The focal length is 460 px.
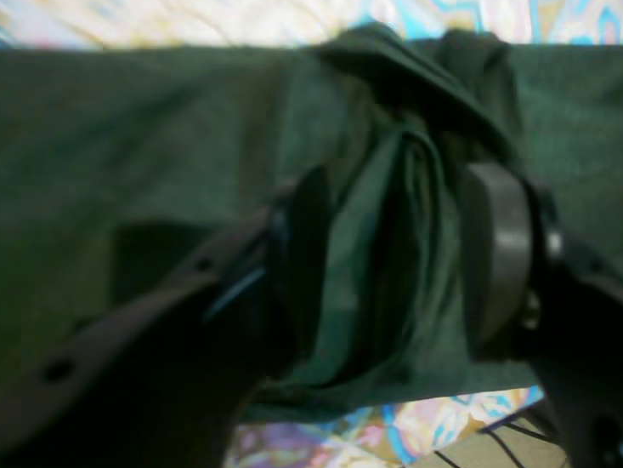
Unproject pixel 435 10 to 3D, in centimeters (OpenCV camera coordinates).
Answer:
(5.4, -9.9, 19.5)

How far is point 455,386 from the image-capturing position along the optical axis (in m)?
0.197

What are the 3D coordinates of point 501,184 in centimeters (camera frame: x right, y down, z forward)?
(3.9, -1.0, 9.0)

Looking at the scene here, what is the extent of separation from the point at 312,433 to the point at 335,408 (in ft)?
0.091

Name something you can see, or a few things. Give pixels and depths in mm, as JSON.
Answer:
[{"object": "T-shirt", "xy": [70, 168], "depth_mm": 182}]

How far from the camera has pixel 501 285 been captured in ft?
0.277

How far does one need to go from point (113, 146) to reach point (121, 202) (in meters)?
0.020

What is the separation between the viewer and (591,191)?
20.0 centimetres

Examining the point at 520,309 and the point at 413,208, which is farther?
the point at 413,208

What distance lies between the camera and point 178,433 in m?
0.077

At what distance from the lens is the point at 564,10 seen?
0.667 ft

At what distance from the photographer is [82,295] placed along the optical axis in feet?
0.585

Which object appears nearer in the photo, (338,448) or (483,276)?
(483,276)

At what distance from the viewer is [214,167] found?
172 mm

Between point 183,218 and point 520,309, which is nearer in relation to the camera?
point 520,309

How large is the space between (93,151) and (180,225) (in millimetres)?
40

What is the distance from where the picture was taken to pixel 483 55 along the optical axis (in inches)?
7.19
